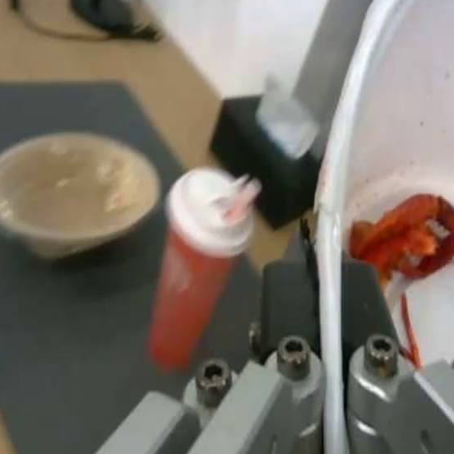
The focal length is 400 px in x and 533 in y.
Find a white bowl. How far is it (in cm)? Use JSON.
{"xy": [65, 192], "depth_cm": 54.0}
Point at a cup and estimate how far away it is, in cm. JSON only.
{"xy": [207, 205], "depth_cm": 40.3}
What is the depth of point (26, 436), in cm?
40.2
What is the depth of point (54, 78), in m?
0.692
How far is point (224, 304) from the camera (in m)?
0.598
